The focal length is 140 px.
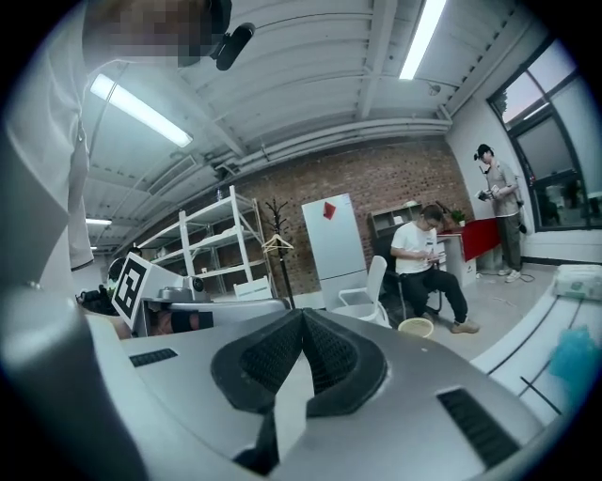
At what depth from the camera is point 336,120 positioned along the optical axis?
1.864m

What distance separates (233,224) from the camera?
7.494 feet

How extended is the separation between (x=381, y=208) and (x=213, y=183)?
2867mm

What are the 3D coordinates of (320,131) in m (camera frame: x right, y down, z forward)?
(0.257, -1.509, 1.666)

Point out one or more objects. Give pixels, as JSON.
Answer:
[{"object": "red desk", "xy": [474, 235]}]

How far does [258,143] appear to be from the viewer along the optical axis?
6.614 feet

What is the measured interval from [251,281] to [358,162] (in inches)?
90.05

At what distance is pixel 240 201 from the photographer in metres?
1.786

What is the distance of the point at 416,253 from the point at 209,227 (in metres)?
3.001

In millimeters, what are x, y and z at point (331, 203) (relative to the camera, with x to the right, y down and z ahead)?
(317, -395, 1461)

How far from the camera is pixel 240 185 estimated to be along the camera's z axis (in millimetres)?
2299

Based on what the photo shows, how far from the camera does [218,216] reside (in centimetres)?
209.6

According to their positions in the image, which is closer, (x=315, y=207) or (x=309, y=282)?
(x=315, y=207)

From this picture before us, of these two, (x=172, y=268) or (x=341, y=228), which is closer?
(x=341, y=228)

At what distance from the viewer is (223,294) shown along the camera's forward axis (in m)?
2.087

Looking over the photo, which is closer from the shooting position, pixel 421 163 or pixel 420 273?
pixel 420 273

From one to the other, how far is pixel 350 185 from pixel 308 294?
5.858 ft

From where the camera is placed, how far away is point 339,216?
57.07 inches
